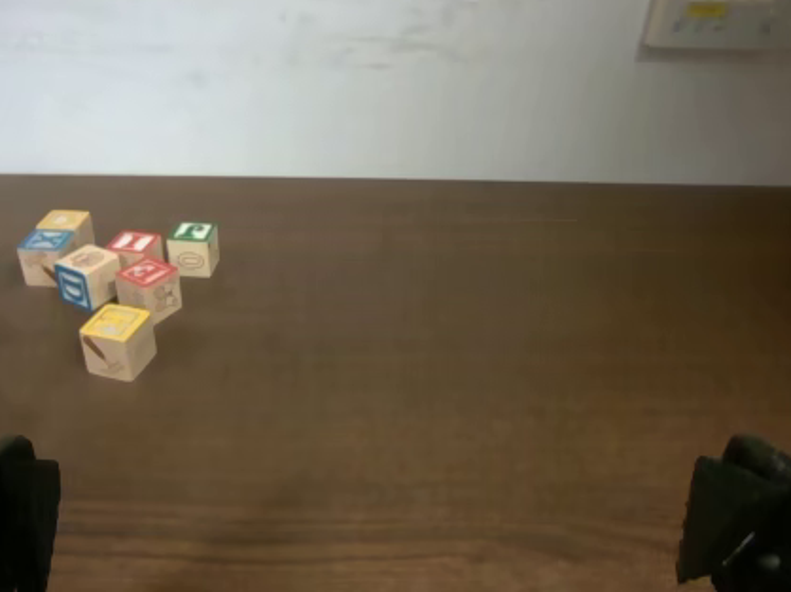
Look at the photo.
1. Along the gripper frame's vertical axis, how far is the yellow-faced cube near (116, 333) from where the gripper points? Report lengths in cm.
11.7 centimetres down
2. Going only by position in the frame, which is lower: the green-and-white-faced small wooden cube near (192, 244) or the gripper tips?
the gripper tips
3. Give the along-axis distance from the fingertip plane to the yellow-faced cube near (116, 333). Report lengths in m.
around 0.225 metres
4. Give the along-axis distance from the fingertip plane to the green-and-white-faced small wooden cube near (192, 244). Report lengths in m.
around 0.336 metres
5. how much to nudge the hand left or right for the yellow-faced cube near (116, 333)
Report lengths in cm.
12.9 centimetres to the left
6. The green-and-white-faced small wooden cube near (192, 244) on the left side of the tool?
yes
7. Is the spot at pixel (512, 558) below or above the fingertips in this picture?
below
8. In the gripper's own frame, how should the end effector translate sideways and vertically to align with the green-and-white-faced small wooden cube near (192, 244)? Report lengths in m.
0.110 metres to the left and 0.111 metres down
